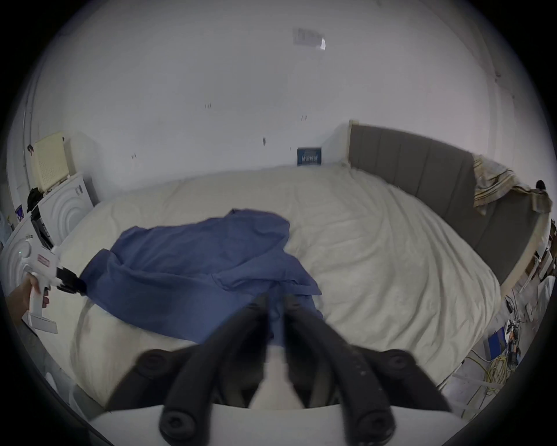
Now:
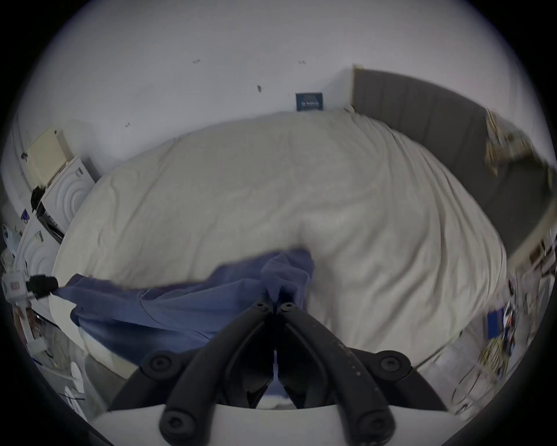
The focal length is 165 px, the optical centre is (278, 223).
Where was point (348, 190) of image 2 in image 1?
[356, 248]
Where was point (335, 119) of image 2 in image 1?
[335, 175]
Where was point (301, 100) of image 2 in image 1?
[301, 155]
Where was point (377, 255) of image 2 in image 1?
[387, 308]
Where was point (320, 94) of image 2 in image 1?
[320, 149]
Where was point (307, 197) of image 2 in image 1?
[319, 257]
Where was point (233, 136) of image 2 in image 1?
[239, 188]
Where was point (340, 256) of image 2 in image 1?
[355, 312]
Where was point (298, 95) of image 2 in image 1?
[299, 150]
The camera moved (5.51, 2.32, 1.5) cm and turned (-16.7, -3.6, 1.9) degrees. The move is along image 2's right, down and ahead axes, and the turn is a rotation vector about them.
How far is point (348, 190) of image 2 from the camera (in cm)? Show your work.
Same point in image 1: (356, 248)
Lens distortion: too large to triangulate
Estimated depth ≈ 34.6 cm
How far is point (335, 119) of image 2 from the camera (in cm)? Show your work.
Same point in image 1: (335, 175)
Lens distortion: too large to triangulate
Estimated depth ≈ 67.3 cm
